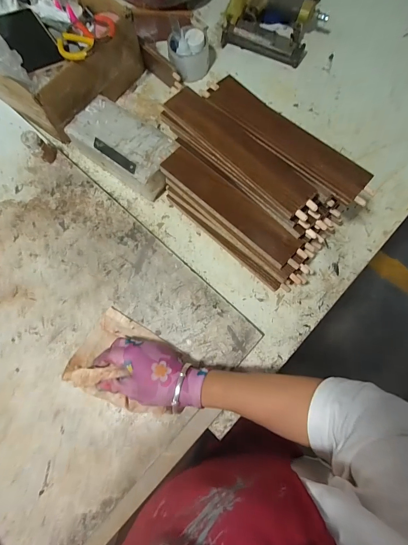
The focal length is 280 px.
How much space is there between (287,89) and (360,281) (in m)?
0.966

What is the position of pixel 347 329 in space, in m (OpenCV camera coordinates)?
(0.641, 0.255, 1.264)

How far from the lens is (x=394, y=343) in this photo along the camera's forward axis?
1.217 m

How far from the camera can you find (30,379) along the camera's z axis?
43.9 cm

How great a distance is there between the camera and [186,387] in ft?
1.135

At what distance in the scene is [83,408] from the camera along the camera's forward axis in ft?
1.384

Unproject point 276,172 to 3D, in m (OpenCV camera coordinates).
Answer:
(0.098, -0.134, 0.380)

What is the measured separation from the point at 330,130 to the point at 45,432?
0.720 m

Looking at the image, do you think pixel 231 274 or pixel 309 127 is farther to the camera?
pixel 309 127

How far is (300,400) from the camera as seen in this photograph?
307 millimetres

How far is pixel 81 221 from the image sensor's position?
510 mm

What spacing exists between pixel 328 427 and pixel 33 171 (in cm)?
62.6

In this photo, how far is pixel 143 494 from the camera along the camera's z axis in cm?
39.0

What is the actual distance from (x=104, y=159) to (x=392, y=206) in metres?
0.516

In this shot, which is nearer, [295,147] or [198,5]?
[295,147]

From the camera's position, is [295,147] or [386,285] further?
[386,285]

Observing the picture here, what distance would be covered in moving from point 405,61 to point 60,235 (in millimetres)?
787

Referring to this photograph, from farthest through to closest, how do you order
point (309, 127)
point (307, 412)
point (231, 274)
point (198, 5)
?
point (198, 5)
point (309, 127)
point (231, 274)
point (307, 412)

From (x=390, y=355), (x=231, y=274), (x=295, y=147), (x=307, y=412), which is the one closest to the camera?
(x=307, y=412)

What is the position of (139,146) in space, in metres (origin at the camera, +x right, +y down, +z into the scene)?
(-0.112, -0.219, 0.493)

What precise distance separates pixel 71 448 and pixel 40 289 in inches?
9.84

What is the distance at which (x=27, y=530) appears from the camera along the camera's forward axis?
387 millimetres

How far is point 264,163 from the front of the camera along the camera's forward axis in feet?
1.266
